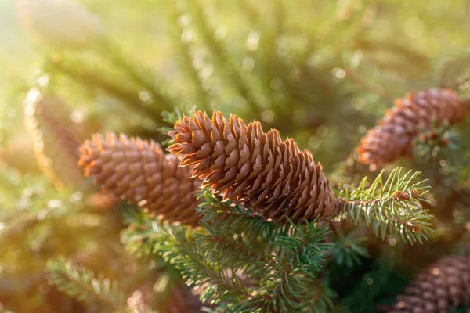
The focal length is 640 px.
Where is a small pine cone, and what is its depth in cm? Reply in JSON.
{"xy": [253, 167], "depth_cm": 35.0}
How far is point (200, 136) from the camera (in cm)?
34.1
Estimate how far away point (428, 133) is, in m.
0.420
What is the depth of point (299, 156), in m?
0.366
